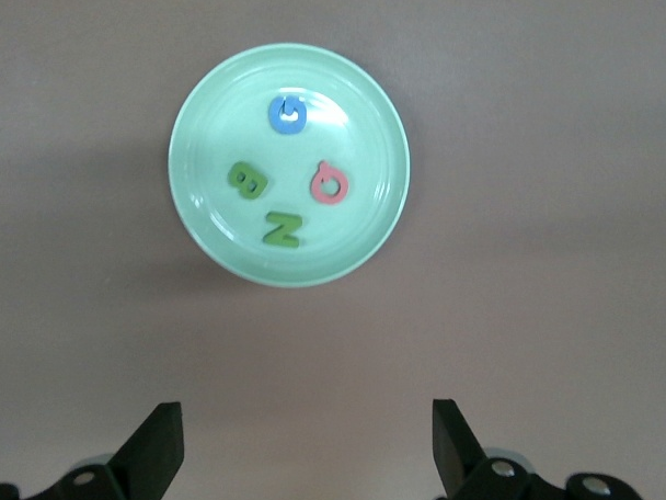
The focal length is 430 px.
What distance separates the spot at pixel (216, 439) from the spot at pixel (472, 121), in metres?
Best guess: 0.406 m.
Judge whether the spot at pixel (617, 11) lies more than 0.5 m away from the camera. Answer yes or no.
No.
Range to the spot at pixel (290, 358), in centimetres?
42.5 cm, roughly.
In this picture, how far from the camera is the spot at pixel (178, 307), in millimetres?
402 mm from the camera.
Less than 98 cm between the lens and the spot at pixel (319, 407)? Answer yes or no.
Yes.
